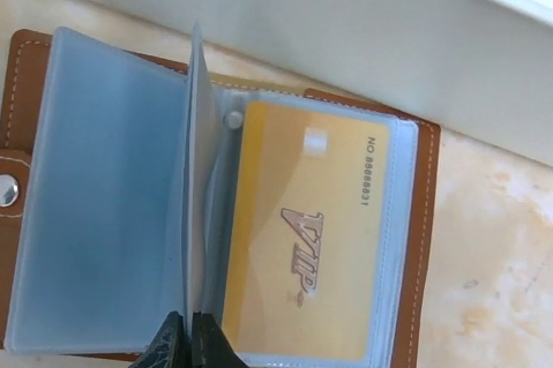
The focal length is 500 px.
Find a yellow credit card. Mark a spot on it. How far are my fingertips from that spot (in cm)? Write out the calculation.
Where the fingertips would meet: at (193, 322), depth ~ 14.9 cm
Yellow credit card: at (313, 152), depth ~ 16.3 cm
Ahead = object depth - fingertip depth = 16.3 - 14.9 = 1.4 cm
Right of the fingertips ~ 3.9 cm
Down from the fingertips ~ -5.3 cm
Total distance = sqrt(ahead**2 + right**2 + down**2) = sqrt(1.4**2 + 3.9**2 + (-5.3)**2) = 6.7 cm
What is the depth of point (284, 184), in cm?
16.1
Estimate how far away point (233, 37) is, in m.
0.165
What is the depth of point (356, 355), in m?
0.170
